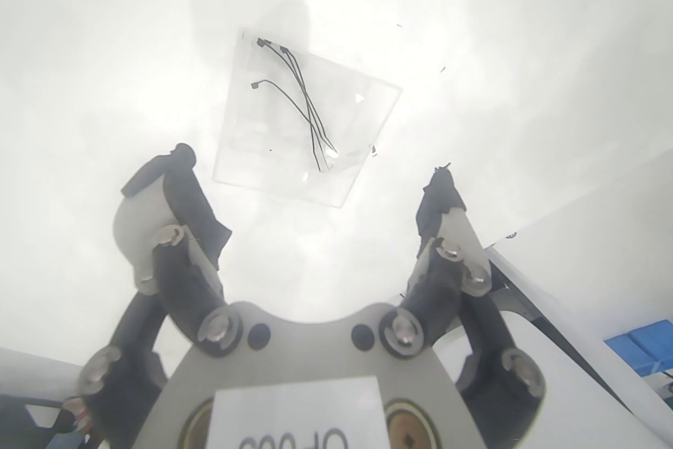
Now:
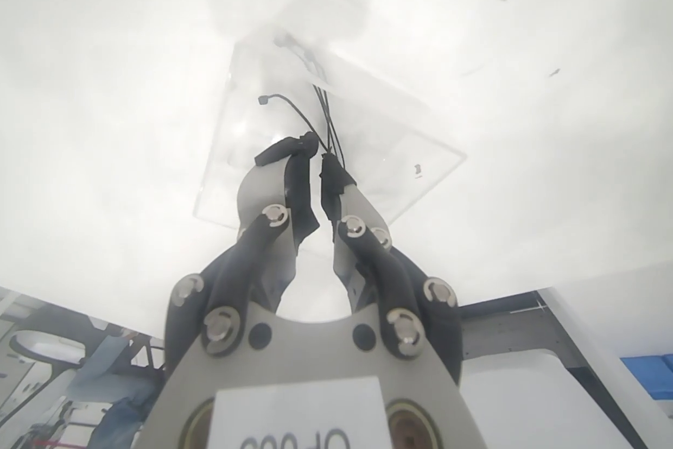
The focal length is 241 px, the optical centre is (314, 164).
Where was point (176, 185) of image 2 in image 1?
hidden
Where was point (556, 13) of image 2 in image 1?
[433, 33]
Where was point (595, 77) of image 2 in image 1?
[468, 71]
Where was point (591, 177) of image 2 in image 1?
[489, 142]
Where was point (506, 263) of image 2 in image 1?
hidden
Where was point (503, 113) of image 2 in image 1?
[420, 99]
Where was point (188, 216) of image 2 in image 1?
hidden
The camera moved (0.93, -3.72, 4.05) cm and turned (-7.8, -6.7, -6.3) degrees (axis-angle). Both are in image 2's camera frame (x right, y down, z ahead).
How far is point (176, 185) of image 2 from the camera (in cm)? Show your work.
Same point in image 1: hidden, so can't triangulate
Estimated depth ≈ 17.6 cm
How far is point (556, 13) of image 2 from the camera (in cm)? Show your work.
Same point in image 1: (433, 33)
Lens distortion: small
Corrected for the turn = (433, 33) rotated by (7.8, 6.7, 6.3) degrees = (502, -7)
Shift in x = 502 − 556 = -54 px
Pixels from centre = 502 − 314 = 188 px
Depth = (focal length × move right − pixels from centre × move ahead) / shift = (241 × 0.93 − 188 × 4.05) / (-54) = (224.13 − 761.4) / (-54) = -537.27 / (-54) = 9.9 cm
